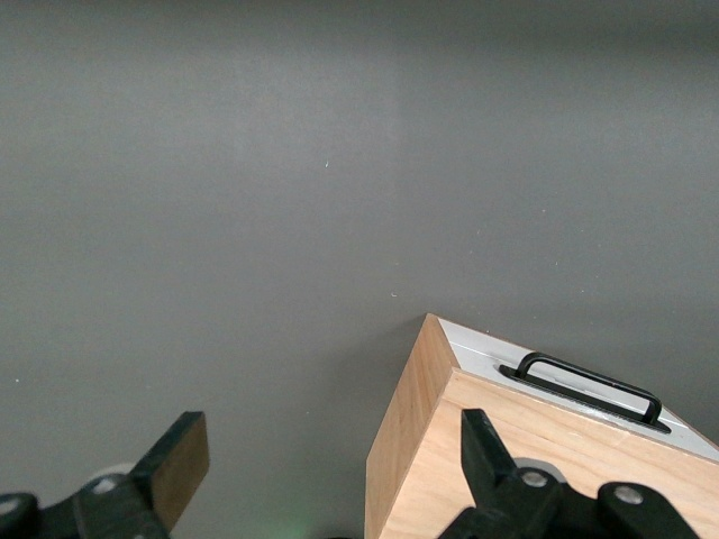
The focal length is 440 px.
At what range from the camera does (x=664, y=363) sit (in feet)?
2.093

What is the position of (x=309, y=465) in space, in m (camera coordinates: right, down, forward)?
(-0.084, 0.302, 0.684)

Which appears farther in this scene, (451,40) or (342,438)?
(342,438)

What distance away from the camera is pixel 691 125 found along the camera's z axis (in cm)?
57.6

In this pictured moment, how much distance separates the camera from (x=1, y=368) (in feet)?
2.189

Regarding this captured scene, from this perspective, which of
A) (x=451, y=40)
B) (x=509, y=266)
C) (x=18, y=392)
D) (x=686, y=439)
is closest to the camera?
(x=686, y=439)

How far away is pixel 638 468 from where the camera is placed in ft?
1.446

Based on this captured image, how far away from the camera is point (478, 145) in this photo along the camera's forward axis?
589 millimetres

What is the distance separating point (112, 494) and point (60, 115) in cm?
66.7

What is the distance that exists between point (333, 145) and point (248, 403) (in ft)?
1.329

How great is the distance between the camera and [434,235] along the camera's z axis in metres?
0.614

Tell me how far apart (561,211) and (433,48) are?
280 mm

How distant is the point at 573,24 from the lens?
55.7 centimetres

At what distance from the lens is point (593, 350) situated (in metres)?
0.637

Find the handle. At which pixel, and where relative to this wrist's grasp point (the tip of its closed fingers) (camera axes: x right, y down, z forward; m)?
(590,389), offset (0.274, 0.071, 0.337)

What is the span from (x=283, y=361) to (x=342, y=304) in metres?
0.124

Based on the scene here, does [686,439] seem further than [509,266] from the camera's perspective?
No

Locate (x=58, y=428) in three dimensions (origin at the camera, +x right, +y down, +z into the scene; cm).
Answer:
(-48.2, 24.4, 68.4)
